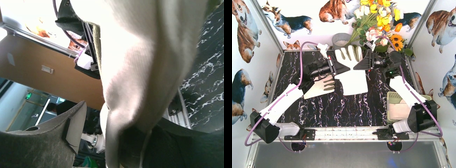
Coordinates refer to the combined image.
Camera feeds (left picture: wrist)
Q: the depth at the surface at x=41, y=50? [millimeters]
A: 1007 millimeters
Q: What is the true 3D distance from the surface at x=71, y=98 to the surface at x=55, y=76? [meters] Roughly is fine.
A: 0.30 meters
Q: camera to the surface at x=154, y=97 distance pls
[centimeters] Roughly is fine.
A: 7 centimeters
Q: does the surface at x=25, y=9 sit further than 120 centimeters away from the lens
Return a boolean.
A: False
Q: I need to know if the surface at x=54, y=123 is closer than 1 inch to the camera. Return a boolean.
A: False
